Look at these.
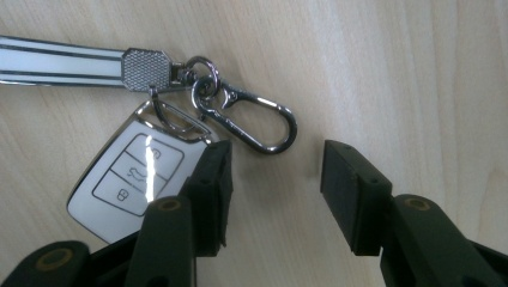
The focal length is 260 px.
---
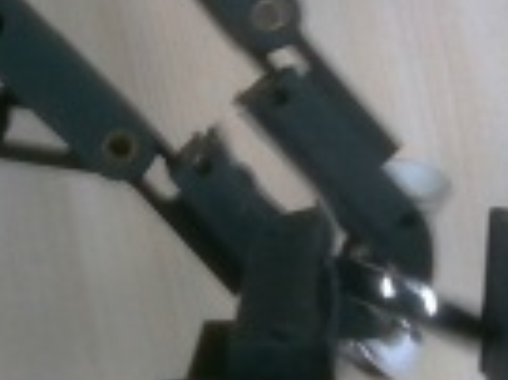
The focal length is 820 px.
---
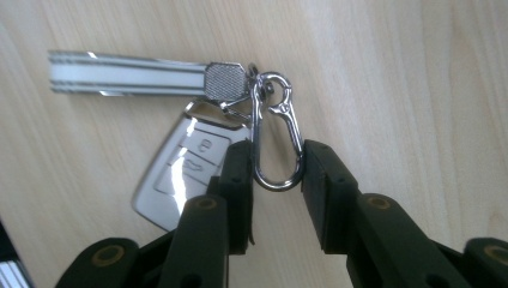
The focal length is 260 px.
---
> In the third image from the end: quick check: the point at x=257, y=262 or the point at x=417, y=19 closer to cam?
I'd say the point at x=417, y=19.
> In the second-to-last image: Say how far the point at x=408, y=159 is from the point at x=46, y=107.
That's roughly 0.159 meters.
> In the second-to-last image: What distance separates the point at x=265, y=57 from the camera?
The depth is 0.131 meters.
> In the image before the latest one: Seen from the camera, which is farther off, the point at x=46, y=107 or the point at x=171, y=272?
The point at x=171, y=272 is deeper.
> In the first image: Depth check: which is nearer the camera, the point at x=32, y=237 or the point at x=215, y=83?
It's the point at x=215, y=83.
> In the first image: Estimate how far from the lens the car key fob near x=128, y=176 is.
0.117 meters, roughly.
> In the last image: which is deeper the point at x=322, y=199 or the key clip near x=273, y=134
Looks like the key clip near x=273, y=134.
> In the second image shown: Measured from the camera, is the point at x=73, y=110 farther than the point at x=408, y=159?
no
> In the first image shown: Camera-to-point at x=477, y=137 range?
The depth is 0.118 meters.
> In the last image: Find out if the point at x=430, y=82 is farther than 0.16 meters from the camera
no
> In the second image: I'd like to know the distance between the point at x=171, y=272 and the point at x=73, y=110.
0.145 meters
